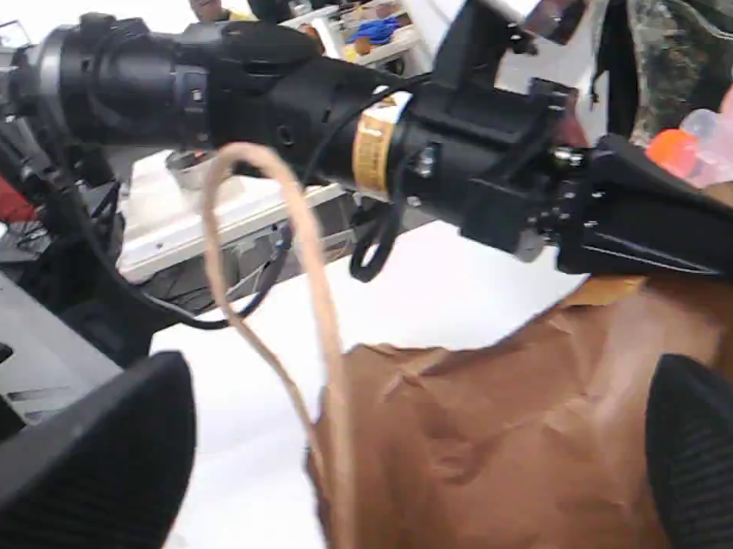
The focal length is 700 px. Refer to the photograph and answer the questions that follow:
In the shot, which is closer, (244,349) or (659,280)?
(659,280)

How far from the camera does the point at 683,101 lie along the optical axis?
682mm

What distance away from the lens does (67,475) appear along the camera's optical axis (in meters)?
0.085

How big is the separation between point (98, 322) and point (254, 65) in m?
1.857

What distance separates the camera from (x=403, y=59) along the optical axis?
11.813 feet

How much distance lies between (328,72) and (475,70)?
0.226ft

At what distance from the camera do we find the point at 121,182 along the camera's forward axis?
2.274 m

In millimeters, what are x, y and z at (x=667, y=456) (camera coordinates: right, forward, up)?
(47, 111, -29)

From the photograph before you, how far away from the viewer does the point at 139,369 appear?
0.110 metres

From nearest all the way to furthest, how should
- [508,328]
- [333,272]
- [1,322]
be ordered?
[508,328] → [333,272] → [1,322]

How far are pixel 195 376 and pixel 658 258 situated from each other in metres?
0.727

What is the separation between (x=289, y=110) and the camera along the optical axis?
0.308m

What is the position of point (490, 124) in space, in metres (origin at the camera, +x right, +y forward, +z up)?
(0.047, 0.264, 0.057)

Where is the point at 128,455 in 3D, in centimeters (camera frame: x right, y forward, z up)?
(-3.2, 10.0, -2.4)

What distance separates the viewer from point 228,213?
154.0 centimetres

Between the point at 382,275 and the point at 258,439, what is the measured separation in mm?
325

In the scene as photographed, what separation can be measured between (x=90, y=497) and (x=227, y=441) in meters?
0.671

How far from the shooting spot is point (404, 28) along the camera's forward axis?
343.8 centimetres

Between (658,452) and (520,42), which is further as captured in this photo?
(520,42)

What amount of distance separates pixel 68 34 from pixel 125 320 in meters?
1.795

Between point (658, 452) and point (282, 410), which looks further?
point (282, 410)

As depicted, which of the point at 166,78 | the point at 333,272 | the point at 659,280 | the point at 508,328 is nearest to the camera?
the point at 659,280

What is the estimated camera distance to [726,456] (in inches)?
3.63
